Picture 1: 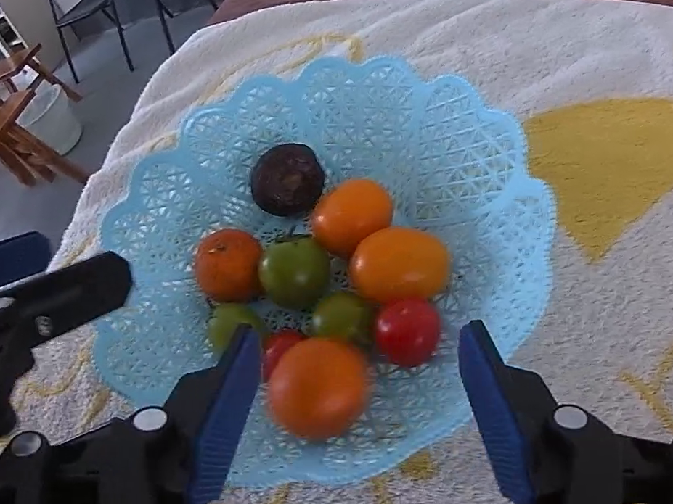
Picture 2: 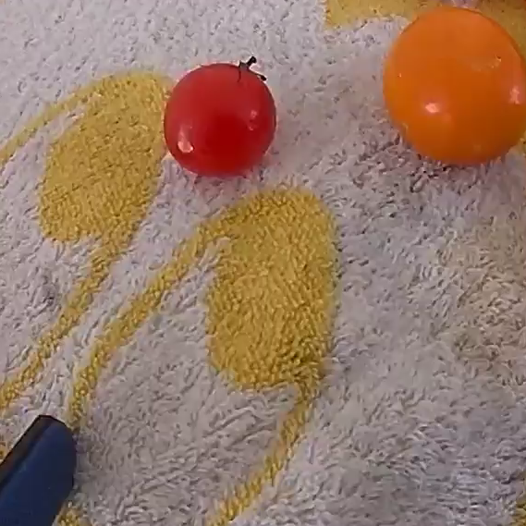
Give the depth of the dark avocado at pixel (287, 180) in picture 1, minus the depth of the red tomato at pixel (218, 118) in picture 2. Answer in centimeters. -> 11.1 cm.
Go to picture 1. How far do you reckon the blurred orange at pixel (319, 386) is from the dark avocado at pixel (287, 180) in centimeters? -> 12.0 cm.
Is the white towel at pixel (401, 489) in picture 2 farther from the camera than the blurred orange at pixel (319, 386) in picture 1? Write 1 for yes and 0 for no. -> 0
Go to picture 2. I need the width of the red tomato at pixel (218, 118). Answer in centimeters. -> 2.6 cm.
